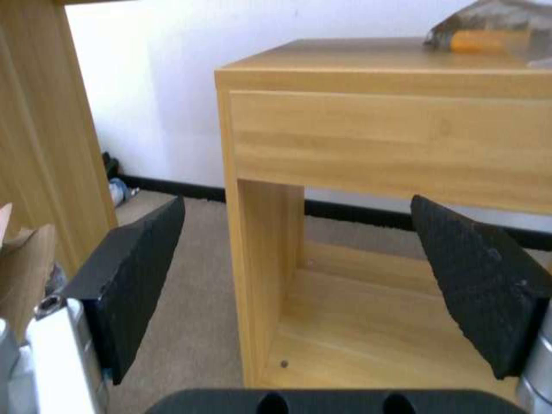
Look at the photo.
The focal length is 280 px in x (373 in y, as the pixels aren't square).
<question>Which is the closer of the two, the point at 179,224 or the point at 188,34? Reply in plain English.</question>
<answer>The closer one is the point at 179,224.</answer>
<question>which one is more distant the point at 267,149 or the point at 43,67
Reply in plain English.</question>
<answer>That would be the point at 43,67.</answer>
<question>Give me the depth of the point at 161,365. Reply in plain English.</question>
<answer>Depth: 68.2 centimetres.</answer>
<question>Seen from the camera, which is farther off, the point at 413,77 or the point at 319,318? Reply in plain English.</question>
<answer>It would be the point at 319,318.</answer>
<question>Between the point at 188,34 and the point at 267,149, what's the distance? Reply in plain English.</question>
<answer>85.2 centimetres</answer>
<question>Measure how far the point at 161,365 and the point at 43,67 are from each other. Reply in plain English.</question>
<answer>Approximately 68.2 centimetres.</answer>
